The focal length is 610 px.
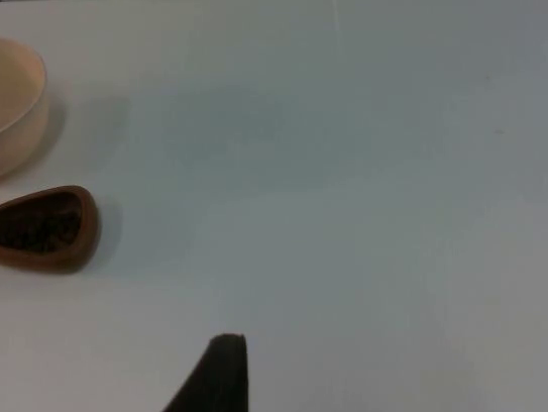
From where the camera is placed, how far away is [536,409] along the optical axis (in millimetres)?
388

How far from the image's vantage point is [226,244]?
1.586 feet

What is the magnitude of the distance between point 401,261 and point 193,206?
174mm

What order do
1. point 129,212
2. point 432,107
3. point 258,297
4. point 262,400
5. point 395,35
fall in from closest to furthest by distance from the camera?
point 262,400 < point 258,297 < point 129,212 < point 432,107 < point 395,35

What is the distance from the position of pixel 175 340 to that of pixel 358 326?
0.424 ft

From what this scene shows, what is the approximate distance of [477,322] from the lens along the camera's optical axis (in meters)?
0.429

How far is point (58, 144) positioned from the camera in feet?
1.850

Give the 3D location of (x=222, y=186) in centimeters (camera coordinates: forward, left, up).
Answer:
(52.4, 4.4, 1.7)

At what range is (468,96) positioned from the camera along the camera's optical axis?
58.7 centimetres

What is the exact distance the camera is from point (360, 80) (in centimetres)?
60.8

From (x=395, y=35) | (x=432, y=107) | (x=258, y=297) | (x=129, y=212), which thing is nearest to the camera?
(x=258, y=297)

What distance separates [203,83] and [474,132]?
264mm

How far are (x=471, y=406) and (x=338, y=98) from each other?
312mm

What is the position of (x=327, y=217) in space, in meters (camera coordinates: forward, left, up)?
(0.497, -0.043, -0.009)

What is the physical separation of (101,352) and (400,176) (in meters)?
0.277

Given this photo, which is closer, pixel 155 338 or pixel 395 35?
pixel 155 338

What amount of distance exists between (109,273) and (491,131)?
351mm

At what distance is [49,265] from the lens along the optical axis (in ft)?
1.468

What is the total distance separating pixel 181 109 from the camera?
0.590 meters

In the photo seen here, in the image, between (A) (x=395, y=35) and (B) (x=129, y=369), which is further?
(A) (x=395, y=35)

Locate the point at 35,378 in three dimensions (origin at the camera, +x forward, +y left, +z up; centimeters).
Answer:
(41.8, 16.0, -11.6)

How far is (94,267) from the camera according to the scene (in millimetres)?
475

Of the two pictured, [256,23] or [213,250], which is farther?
[256,23]
